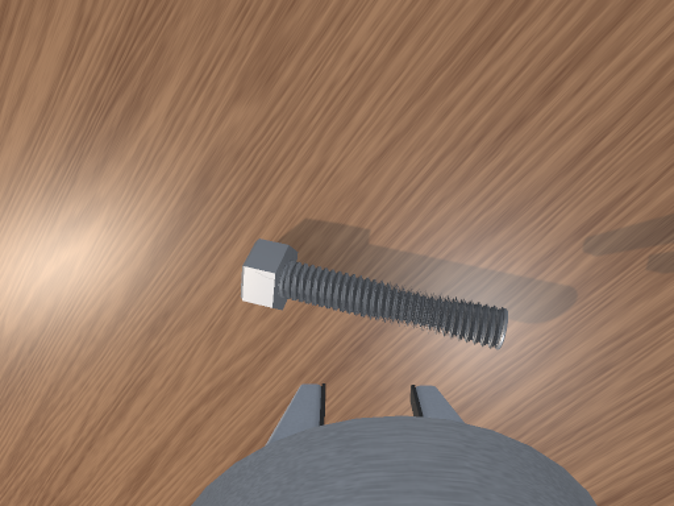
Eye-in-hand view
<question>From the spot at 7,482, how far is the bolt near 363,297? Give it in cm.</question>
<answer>Close to 29.5 centimetres.</answer>
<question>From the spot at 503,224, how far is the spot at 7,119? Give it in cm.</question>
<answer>Close to 22.0 centimetres.</answer>
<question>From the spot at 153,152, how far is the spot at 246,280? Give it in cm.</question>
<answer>Close to 7.2 centimetres.</answer>
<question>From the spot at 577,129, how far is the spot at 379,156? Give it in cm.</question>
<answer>Close to 6.6 centimetres.</answer>
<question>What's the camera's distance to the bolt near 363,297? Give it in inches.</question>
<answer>Estimated at 6.7 inches.</answer>
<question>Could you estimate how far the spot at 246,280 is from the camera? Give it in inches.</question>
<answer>The depth is 6.8 inches.</answer>
